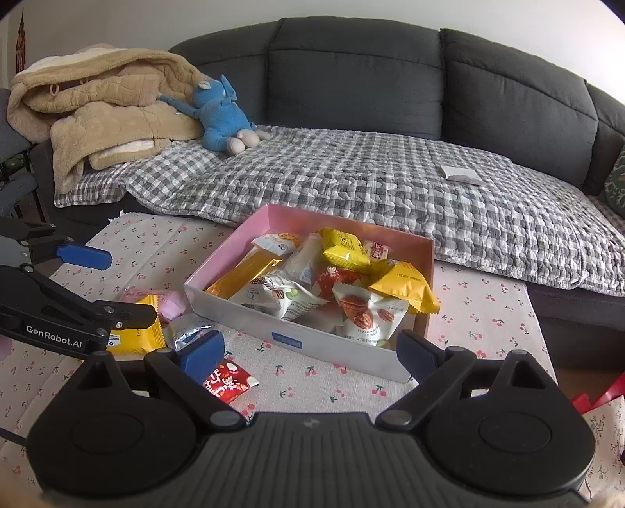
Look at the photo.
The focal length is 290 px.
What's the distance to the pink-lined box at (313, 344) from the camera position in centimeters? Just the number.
26.5
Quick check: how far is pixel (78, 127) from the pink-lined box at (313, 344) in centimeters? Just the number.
85.1
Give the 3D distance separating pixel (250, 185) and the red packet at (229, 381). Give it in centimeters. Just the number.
35.9
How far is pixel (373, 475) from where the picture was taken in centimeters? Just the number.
4.0
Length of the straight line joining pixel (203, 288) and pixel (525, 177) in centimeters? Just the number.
78.6
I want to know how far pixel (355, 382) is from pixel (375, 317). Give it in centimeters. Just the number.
6.6
